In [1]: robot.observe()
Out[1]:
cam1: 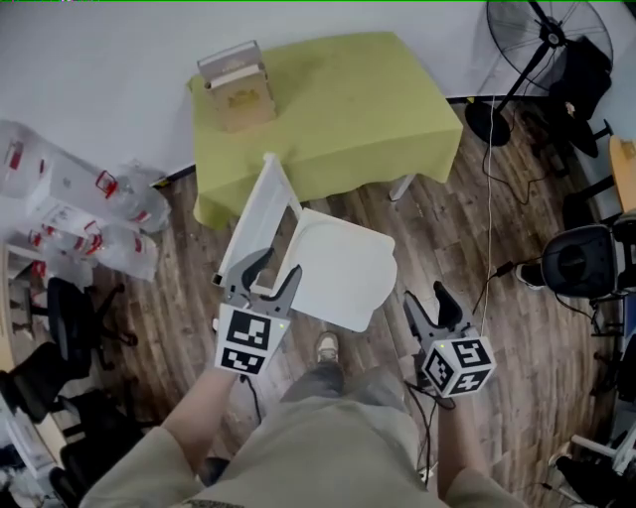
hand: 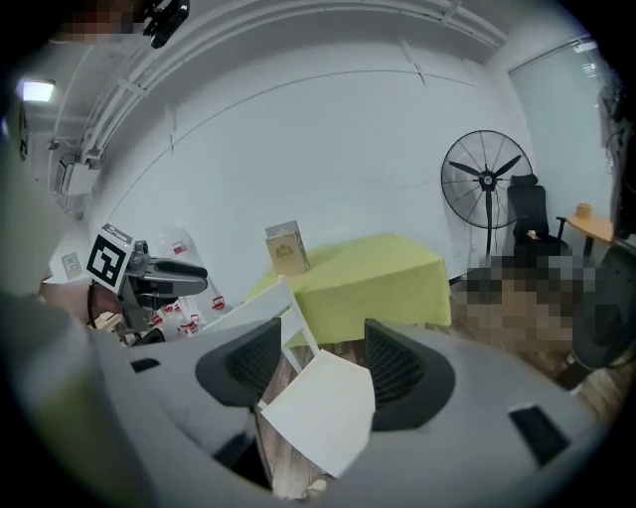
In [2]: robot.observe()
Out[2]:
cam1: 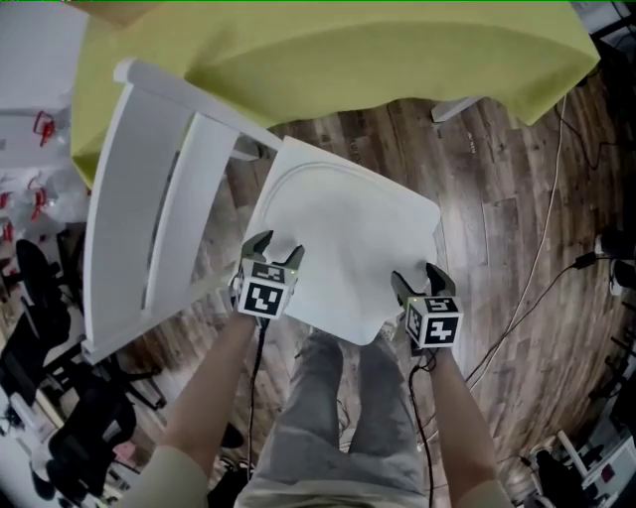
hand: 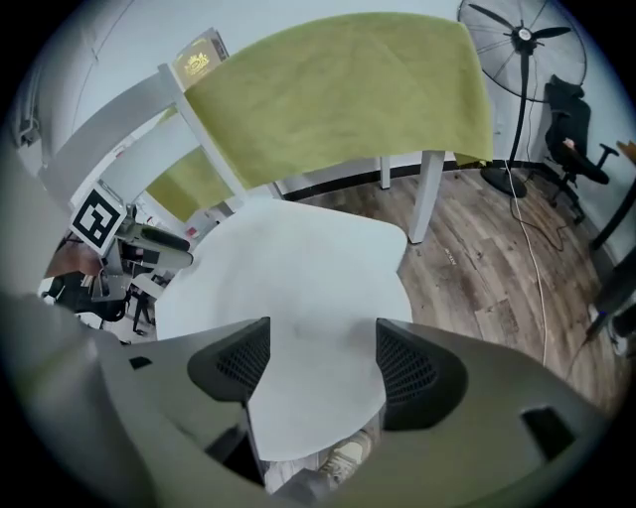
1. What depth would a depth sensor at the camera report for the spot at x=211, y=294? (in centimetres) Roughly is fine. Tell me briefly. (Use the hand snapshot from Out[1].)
Maybe 136 cm.
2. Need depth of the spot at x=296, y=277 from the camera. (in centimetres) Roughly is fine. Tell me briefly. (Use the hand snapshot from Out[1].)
75 cm.
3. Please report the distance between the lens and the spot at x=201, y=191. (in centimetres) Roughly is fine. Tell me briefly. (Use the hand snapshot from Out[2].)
The spot at x=201, y=191 sits about 38 cm away.
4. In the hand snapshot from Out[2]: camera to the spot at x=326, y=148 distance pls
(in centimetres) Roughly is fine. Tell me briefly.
Somewhere near 32 cm.
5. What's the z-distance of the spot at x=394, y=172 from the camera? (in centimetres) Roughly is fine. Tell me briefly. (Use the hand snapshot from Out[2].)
I'd estimate 96 cm.
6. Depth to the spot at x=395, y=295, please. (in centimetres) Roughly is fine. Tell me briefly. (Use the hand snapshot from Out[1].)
Roughly 59 cm from the viewpoint.
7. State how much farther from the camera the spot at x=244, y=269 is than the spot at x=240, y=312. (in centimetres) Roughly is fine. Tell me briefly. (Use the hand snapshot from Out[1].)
It's 89 cm deeper.
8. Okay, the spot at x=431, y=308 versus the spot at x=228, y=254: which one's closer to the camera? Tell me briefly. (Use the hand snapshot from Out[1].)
That would be the spot at x=431, y=308.
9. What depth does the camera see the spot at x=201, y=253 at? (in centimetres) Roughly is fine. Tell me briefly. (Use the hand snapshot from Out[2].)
24 cm from the camera.
